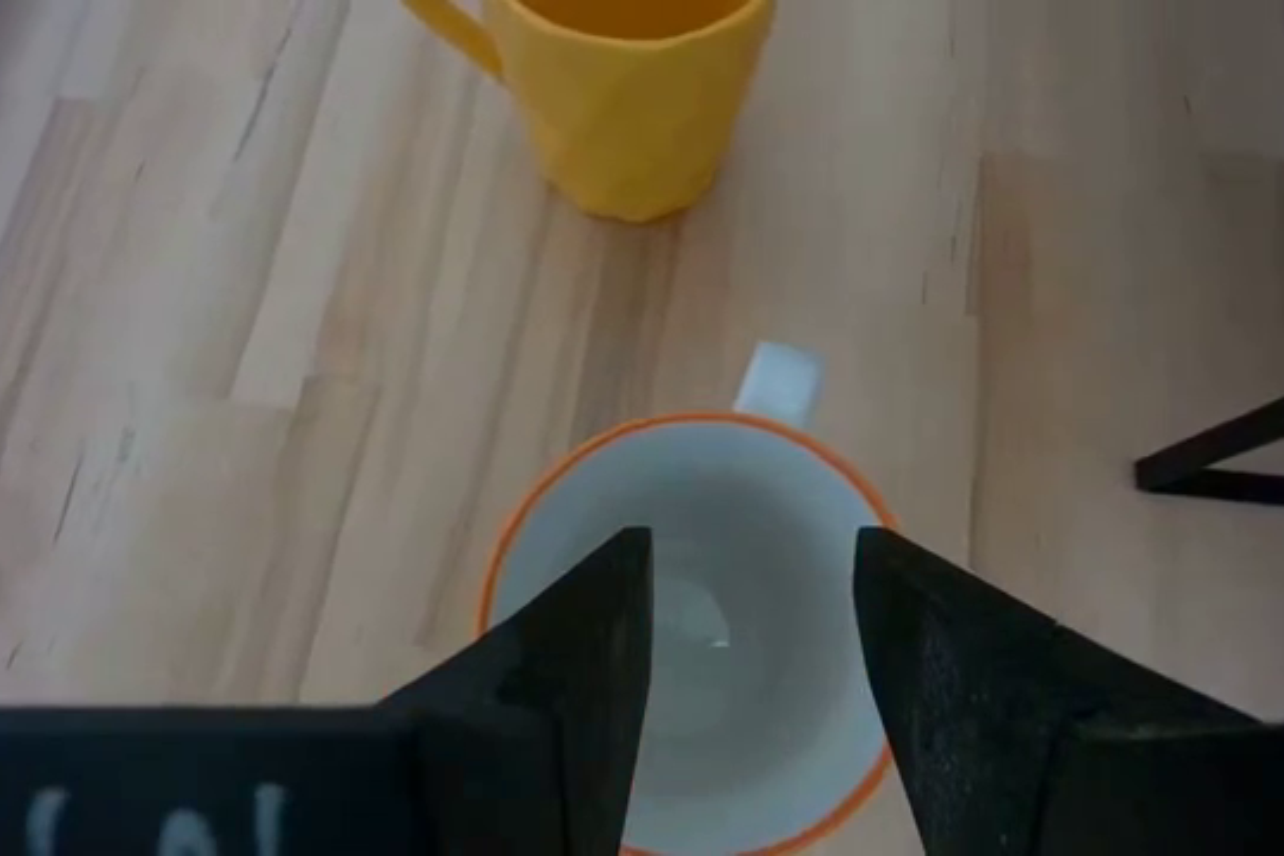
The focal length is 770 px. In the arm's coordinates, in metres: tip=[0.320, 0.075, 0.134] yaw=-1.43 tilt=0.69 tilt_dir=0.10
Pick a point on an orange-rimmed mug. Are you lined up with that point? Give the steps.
Orange-rimmed mug: at (764, 745)
Where the gripper would land if lowered vertically: (714, 650)
Gap right in the picture ~ 0.006 m
Gap up in the picture ~ -0.025 m
Picture right, in the arm's axes = (cos(yaw), sin(yaw)) = (cos(-1.43), sin(-1.43)) = (0.140, -0.990)
Picture up, in the arm's axes = (-sin(yaw), cos(yaw)) = (0.990, 0.140)
Move = gap right * picture right + gap up * picture up = 0.006 * (0.140, -0.990) + (-0.025) * (0.990, 0.140) = (-0.024, -0.009) m
Target = tip + move = (0.320, 0.075) + (-0.024, -0.009) = (0.296, 0.066) m
Length of the move = sqrt((-0.024)**2 + (-0.009)**2) = 0.026 m
Lined up (within 0.02 m)? 0.026 >= 0.02, so no
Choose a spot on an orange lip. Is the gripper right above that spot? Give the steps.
Orange lip: at (747, 419)
Where the gripper would land if lowered vertically: (714, 650)
Gap right in the picture ~ 0.001 m
Gap up in the picture ~ 0.037 m
Picture right, in the arm's axes = (cos(yaw), sin(yaw)) = (cos(-1.43), sin(-1.43)) = (0.140, -0.990)
Picture up, in the arm's axes = (-sin(yaw), cos(yaw)) = (0.990, 0.140)
Move = gap right * picture right + gap up * picture up = 0.001 * (0.140, -0.990) + 0.037 * (0.990, 0.140) = (0.037, 0.004) m
Target = tip + move = (0.320, 0.075) + (0.037, 0.004) = (0.357, 0.079) m
Length of the move = sqrt(0.037**2 + 0.004**2) = 0.037 m
Lined up (within 0.02 m)? 0.037 >= 0.02, so no
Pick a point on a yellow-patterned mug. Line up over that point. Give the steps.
Yellow-patterned mug: at (626, 72)
Where the gripper would land if lowered vertically: (714, 650)
Gap right in the picture ~ -0.028 m
Gap up in the picture ~ 0.138 m
Picture right, in the arm's axes = (cos(yaw), sin(yaw)) = (cos(-1.43), sin(-1.43)) = (0.140, -0.990)
Picture up, in the arm's axes = (-sin(yaw), cos(yaw)) = (0.990, 0.140)
Move = gap right * picture right + gap up * picture up = -0.028 * (0.140, -0.990) + 0.138 * (0.990, 0.140) = (0.133, 0.047) m
Target = tip + move = (0.320, 0.075) + (0.133, 0.047) = (0.453, 0.122) m
Length of the move = sqrt(0.133**2 + 0.047**2) = 0.141 m
Lined up to begin with (within 0.02 m)? 0.141 >= 0.02, so no
